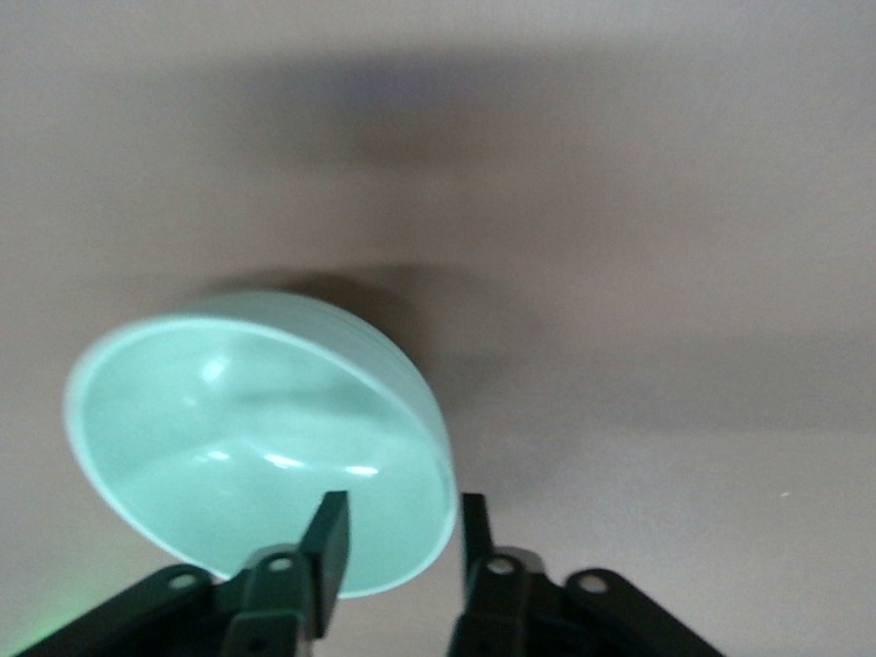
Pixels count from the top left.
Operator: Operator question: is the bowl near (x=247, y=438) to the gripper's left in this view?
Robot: Yes.
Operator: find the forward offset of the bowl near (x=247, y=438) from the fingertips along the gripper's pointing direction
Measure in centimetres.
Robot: 6.5 cm.
